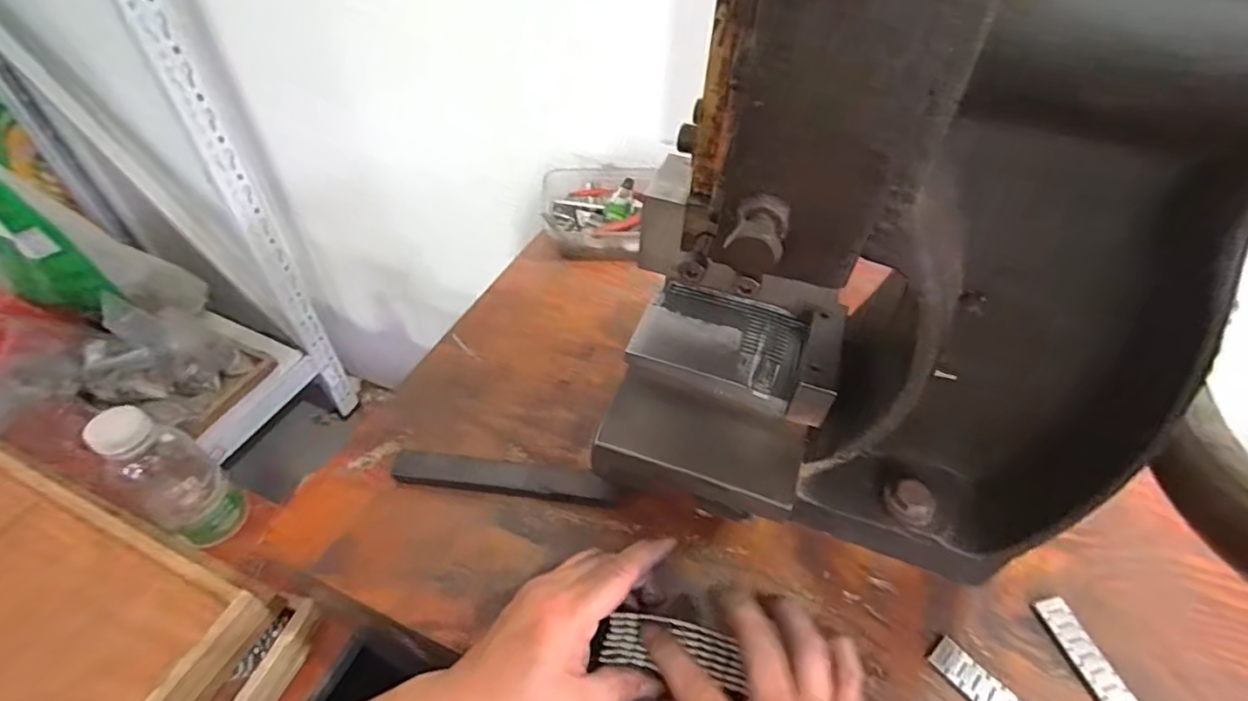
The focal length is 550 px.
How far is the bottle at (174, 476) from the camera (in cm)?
49.8
